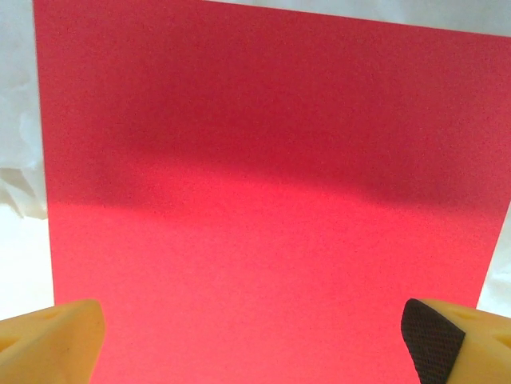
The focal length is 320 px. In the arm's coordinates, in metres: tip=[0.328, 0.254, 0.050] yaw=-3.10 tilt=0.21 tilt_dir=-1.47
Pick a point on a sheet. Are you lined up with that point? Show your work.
Sheet: at (263, 200)
Going straight down, the gripper lands at: (257, 254)
Offset right in the image ≈ 0.003 m
Offset up in the image ≈ 0.025 m
Image right, in the arm's axes = (cos(yaw), sin(yaw)) = (cos(-3.10), sin(-3.10)) = (-0.999, -0.042)
Image up, in the arm's axes = (-sin(yaw), cos(yaw)) = (0.042, -0.999)
Move = offset right · image right + offset up · image up = 0.003 · (-0.999, -0.042) + 0.025 · (0.042, -0.999) = (-0.002, -0.025) m
Goal = tip + move = (0.328, 0.254) + (-0.002, -0.025) = (0.326, 0.229) m
Length of the move = √((-0.002)² + (-0.025)²) = 0.025 m
Lined up (within 0.02 m)? 0.025 ≥ 0.02, so no
